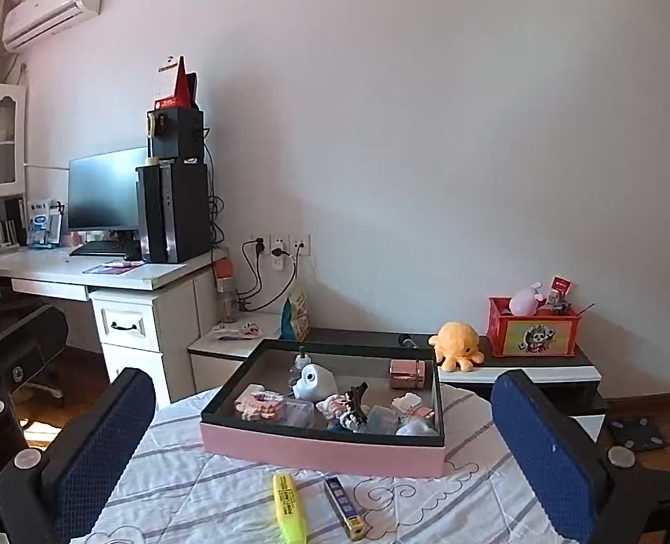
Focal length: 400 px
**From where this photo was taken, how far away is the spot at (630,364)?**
From the viewpoint of this photo, the spot at (630,364) is 1.4 m away.

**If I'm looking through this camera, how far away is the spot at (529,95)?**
In camera coordinates, the spot at (529,95) has a depth of 1.3 m.

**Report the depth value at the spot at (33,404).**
By my estimate, the spot at (33,404) is 1.5 m from the camera.

